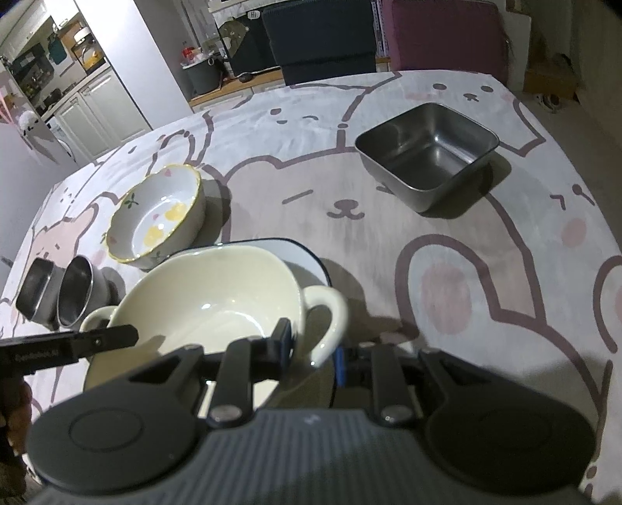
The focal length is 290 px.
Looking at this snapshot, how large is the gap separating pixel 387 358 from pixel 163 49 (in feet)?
7.39

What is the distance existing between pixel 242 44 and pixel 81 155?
6.286 ft

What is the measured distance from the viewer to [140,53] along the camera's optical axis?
52.14 inches

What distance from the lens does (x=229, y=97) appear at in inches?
69.57

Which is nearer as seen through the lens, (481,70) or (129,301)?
(129,301)

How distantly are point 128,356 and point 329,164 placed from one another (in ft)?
0.91

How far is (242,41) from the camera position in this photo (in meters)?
1.47

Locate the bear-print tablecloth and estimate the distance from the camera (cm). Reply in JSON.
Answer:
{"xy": [447, 253], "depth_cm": 22.5}

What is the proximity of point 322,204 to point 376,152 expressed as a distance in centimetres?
7.8

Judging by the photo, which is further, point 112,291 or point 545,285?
point 112,291

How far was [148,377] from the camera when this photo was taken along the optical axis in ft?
0.22

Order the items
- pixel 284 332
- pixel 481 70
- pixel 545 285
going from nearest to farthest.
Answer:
pixel 284 332, pixel 545 285, pixel 481 70

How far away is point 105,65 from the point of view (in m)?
1.34

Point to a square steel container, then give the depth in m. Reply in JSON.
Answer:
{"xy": [428, 152], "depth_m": 0.289}

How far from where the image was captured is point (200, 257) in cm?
19.9

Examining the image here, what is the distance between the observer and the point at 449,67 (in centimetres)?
128.9

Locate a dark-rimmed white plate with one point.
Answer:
[307,256]

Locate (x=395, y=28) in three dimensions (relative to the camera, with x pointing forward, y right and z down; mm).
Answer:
(1113, 442, -1254)

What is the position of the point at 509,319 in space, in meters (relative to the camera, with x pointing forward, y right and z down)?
(0.183, 0.153, 0.043)

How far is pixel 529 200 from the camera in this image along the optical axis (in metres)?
0.23
